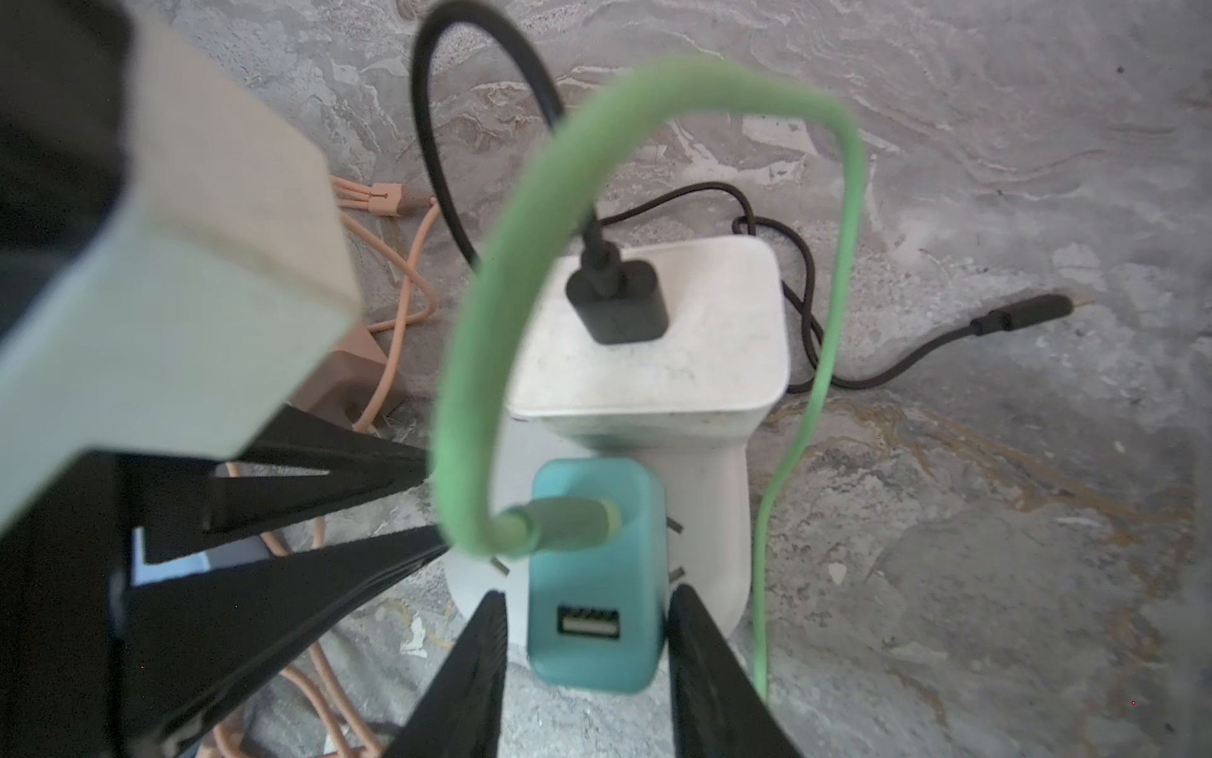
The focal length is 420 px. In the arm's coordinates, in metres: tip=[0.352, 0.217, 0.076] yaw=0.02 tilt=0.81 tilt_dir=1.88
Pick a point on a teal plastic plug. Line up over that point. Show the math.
Teal plastic plug: pixel (595, 640)
Spot straight below the gripper: (571, 613)
Error right in the picture ≈ 0.009 m
Error up in the picture ≈ -0.001 m
Picture right, in the arm's axes = (cos(yaw), sin(yaw)) = (cos(0.02), sin(0.02)) = (1.000, 0.020)
Picture up, in the arm's axes = (-sin(yaw), cos(yaw)) = (-0.020, 1.000)
Move = error right × picture right + error up × picture up = 0.009 × (1.000, 0.020) + (-0.001) × (-0.020, 1.000) = (0.009, -0.001) m
Target = tip + move = (0.352, 0.217) + (0.009, -0.001) = (0.361, 0.216) m
Length of the move = √(0.009² + (-0.001)²) = 0.009 m
Already lined up (within 0.02 m)? 0.009 < 0.02, so yes
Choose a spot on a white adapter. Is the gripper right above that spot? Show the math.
White adapter: pixel (666, 401)
Spot straight below the gripper: (571, 613)
Error right in the picture ≈ 0.026 m
Error up in the picture ≈ 0.037 m
Picture right, in the arm's axes = (cos(yaw), sin(yaw)) = (cos(0.02), sin(0.02)) = (1.000, 0.020)
Picture up, in the arm's axes = (-sin(yaw), cos(yaw)) = (-0.020, 1.000)
Move = error right × picture right + error up × picture up = 0.026 × (1.000, 0.020) + 0.037 × (-0.020, 1.000) = (0.025, 0.038) m
Target = tip + move = (0.352, 0.217) + (0.025, 0.038) = (0.377, 0.255) m
Length of the move = √(0.025² + 0.038²) = 0.045 m
Lined up (within 0.02 m)? 0.045 ≥ 0.02, so no
